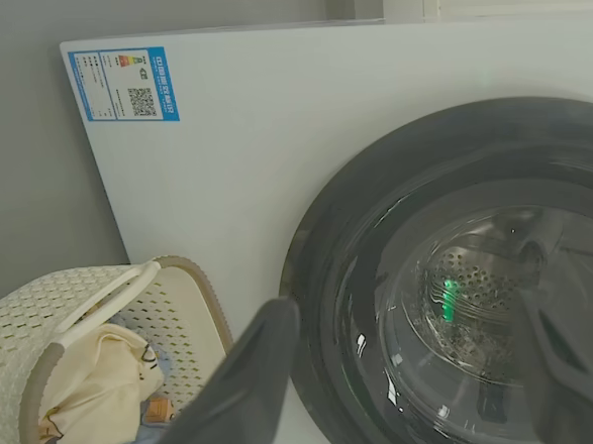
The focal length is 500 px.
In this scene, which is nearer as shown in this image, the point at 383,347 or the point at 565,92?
the point at 565,92

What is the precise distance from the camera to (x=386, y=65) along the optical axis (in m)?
0.426

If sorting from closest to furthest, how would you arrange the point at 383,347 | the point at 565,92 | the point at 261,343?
the point at 261,343
the point at 565,92
the point at 383,347

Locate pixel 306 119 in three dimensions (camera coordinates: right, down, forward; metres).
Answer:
(0.011, -0.093, 0.473)

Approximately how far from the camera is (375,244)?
47.2 cm

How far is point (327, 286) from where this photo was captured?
494 mm

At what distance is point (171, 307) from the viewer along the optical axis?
580mm

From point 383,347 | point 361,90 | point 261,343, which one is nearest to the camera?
point 261,343

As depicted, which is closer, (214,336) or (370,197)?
(370,197)

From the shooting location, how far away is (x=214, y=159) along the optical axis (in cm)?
52.6

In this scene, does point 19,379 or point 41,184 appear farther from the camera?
point 41,184

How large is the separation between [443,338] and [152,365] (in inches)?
12.15

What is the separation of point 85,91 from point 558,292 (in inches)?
20.36

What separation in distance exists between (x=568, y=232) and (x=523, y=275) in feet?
0.227

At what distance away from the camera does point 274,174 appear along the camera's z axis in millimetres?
507

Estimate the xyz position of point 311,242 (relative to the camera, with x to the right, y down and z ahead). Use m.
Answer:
(0.016, 0.021, 0.479)

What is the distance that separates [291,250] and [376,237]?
3.26 inches

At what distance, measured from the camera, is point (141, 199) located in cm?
57.9

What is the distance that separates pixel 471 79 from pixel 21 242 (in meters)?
0.444

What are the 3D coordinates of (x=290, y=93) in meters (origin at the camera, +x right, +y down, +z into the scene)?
(-0.003, -0.115, 0.469)

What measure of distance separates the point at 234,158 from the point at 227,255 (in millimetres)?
110

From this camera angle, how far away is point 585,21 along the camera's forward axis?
0.353m

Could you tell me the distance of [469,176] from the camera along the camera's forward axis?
41.6cm
